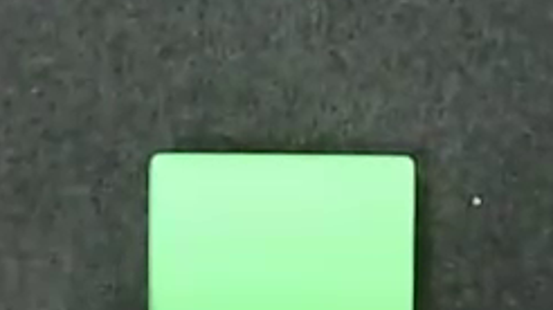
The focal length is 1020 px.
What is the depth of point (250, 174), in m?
0.136
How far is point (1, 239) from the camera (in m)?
0.144
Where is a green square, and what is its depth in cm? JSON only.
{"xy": [279, 254], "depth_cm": 13.6}
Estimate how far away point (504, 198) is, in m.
0.144
